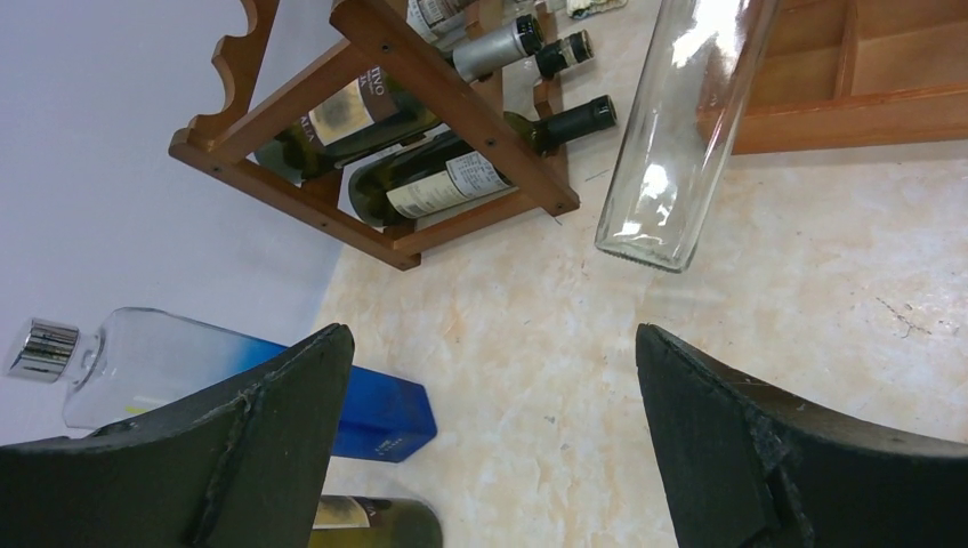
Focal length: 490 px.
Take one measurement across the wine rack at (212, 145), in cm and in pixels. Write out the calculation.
Real size: about 34.3 cm
Edge pixels: (218, 43), (560, 214)
Size in the image = sqrt((560 - 218)^2 + (214 - 43)^2) = 382 px
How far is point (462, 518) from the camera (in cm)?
42.0
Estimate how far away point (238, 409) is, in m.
0.085
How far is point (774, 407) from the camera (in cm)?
8.5
